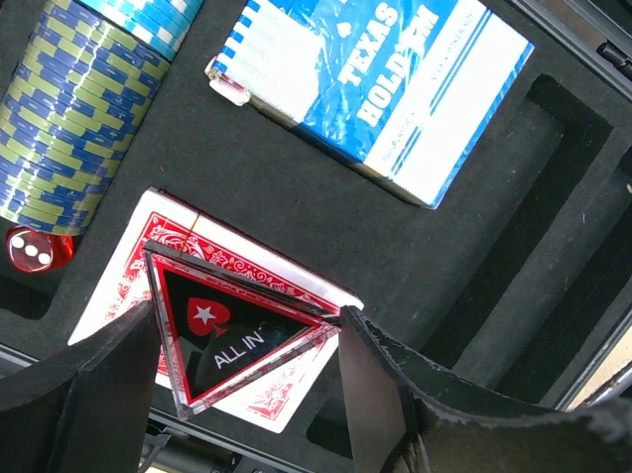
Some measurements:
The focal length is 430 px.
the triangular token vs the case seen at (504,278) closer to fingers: the triangular token
